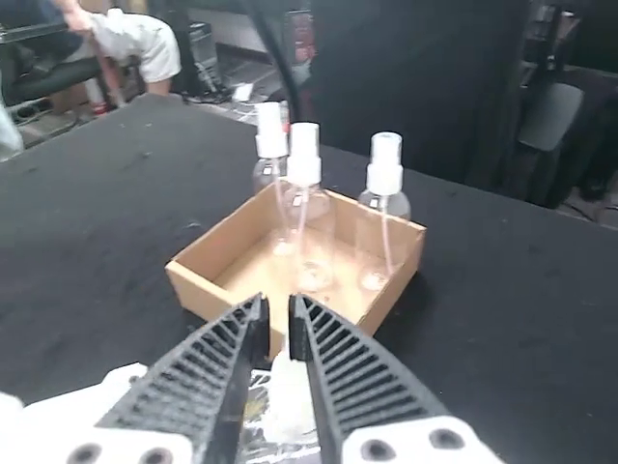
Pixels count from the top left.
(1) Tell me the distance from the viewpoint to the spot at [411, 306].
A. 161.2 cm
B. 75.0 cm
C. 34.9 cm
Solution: C. 34.9 cm
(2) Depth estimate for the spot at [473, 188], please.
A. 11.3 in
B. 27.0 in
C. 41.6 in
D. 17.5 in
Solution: D. 17.5 in
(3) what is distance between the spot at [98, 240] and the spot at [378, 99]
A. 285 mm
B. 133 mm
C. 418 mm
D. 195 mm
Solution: C. 418 mm
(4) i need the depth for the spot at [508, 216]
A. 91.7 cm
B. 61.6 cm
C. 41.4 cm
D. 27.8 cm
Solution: C. 41.4 cm
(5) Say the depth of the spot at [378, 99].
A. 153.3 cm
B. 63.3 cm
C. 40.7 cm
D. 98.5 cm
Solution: B. 63.3 cm
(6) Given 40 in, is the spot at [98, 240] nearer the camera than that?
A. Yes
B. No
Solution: A. Yes
